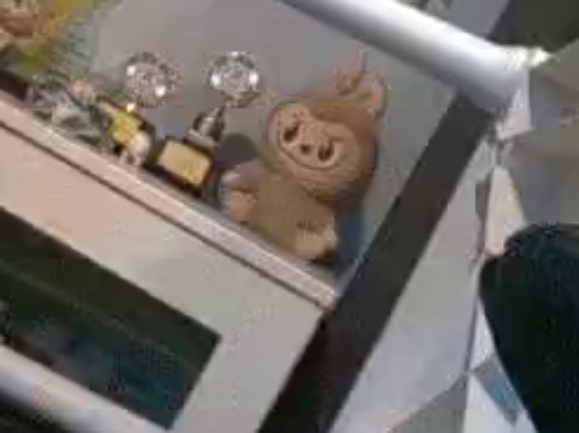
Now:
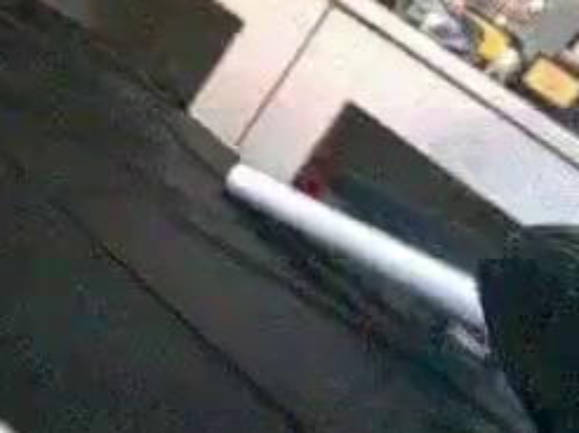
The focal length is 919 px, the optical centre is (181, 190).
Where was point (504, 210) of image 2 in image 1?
[146, 292]
